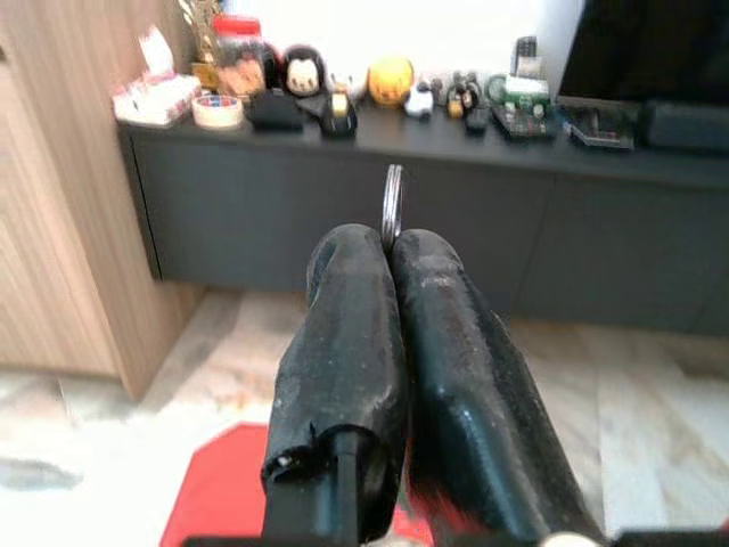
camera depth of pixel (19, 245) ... 0.75 metres
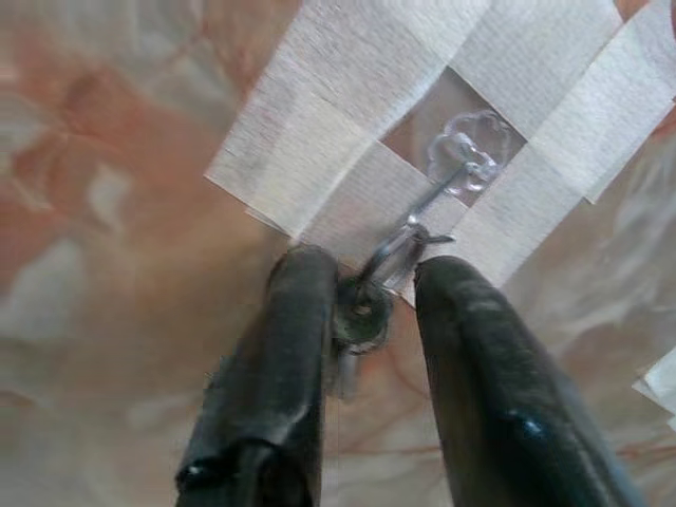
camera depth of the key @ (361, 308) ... 0.13 metres
